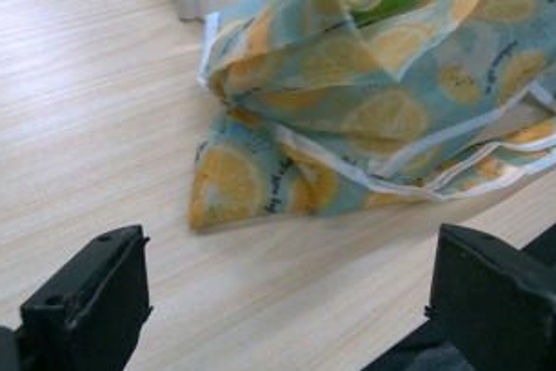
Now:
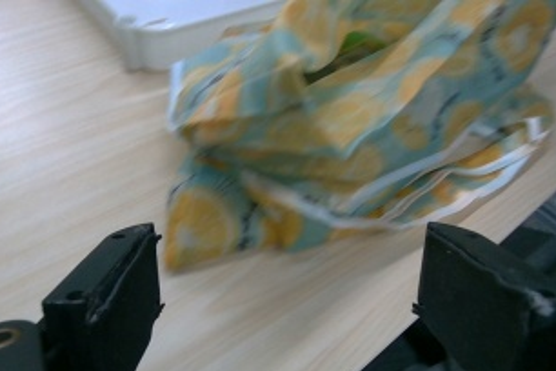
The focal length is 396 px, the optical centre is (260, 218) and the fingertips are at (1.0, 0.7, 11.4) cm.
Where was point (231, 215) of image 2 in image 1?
[261, 174]
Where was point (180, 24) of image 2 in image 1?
out of view
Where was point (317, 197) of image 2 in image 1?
[354, 159]
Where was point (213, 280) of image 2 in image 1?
[240, 244]
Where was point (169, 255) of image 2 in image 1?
[194, 213]
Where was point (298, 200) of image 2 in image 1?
[335, 160]
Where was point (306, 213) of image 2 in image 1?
[343, 173]
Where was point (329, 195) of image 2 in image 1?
[367, 158]
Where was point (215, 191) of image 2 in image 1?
[244, 149]
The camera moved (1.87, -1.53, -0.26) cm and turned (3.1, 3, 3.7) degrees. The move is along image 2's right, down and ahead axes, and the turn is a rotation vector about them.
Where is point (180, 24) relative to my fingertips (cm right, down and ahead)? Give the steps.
Same point in image 1: out of view, so can't triangulate
Estimated depth ≈ 28.0 cm
Right of the camera = (x − centre x) × depth / focal length = (180 − 260) × 28.0 / 396 = -5.7 cm
Down from the camera = (y − centre y) × depth / focal length = (24 − 218) × 28.0 / 396 = -13.7 cm
From the fingertips = (right, down, depth) − fingertips = (-5.7, -13.7, 28.0) − (1.0, 0.7, 11.4) = (-6.7, -14.4, 16.6) cm
Is that point where the fingertips would close? no
